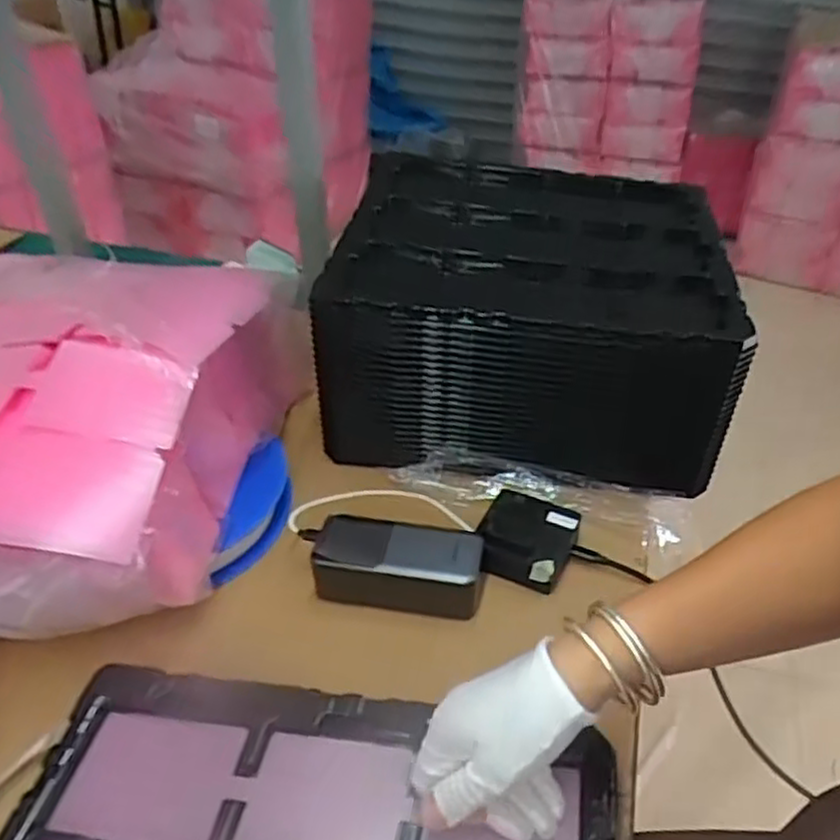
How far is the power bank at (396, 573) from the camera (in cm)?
60.0
